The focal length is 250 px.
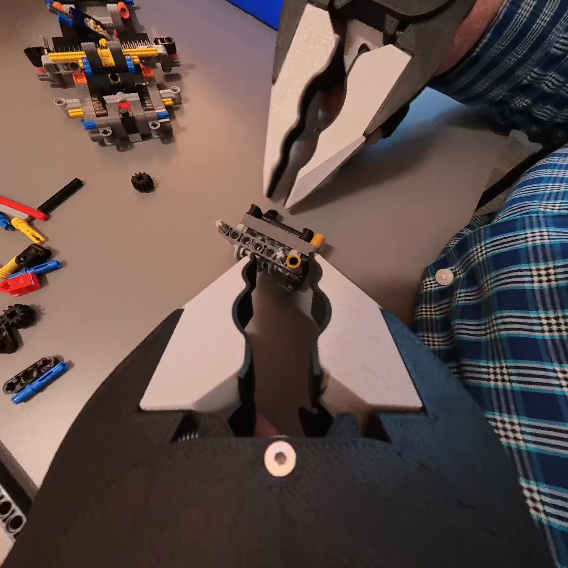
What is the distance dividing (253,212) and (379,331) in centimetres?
11.6

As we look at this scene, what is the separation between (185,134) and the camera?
20.0 centimetres

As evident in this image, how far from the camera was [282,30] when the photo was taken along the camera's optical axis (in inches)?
5.68

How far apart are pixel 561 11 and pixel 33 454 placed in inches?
15.94

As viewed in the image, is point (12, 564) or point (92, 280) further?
point (92, 280)

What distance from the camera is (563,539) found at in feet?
0.252

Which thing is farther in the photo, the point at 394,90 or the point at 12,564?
the point at 394,90

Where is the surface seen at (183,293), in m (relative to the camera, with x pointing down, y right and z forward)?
(0.006, -0.062, 0.157)

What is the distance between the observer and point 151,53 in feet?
0.630

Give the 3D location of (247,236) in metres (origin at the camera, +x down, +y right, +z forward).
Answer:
(-0.028, -0.021, 0.149)

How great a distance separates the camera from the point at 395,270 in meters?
0.187

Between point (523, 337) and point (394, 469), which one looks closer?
point (394, 469)

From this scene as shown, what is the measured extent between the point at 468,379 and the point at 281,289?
4.21 inches

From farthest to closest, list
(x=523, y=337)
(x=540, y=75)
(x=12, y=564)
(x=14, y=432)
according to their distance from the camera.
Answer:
(x=540, y=75) > (x=14, y=432) > (x=523, y=337) > (x=12, y=564)

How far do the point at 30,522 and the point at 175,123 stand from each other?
0.236 meters

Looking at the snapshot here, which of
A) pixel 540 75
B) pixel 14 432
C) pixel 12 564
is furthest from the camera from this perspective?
pixel 540 75

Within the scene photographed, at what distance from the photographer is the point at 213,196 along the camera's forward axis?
185 mm

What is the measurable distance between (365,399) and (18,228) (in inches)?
8.21

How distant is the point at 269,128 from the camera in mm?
160

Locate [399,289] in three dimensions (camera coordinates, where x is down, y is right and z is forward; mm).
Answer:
(4, 83, 182)

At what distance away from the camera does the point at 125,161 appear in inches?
7.21

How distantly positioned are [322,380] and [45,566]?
5.8 centimetres

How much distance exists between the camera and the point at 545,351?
9.3cm
